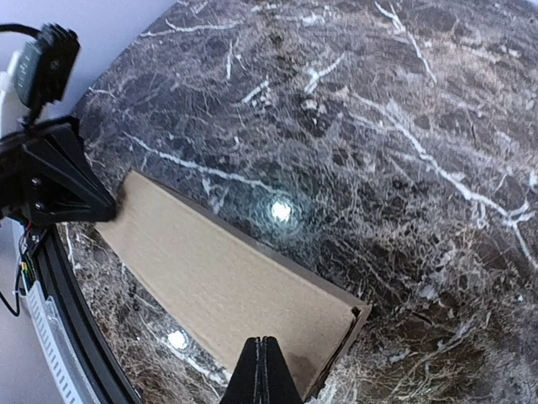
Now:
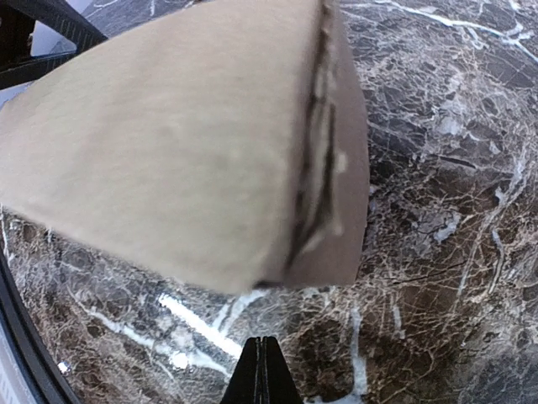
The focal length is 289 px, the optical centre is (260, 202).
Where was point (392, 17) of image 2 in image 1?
[427, 179]
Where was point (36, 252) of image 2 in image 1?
[108, 275]
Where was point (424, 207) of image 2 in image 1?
[390, 340]
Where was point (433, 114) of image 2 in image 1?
[421, 280]
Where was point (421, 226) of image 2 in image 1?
[384, 351]
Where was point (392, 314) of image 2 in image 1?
[352, 392]
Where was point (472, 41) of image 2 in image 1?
[478, 219]
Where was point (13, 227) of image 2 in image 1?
[80, 240]
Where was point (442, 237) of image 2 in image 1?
[394, 360]
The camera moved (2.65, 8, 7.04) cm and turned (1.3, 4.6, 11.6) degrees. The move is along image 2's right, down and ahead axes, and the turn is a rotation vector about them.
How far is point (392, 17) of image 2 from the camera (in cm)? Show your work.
In image 1: (427, 179)
Lens distortion: too large to triangulate
Depth by eye ≈ 14.5 cm
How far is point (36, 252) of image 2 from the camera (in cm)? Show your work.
In image 1: (108, 275)
Lens distortion: too large to triangulate
Depth by eye ≈ 20.1 cm
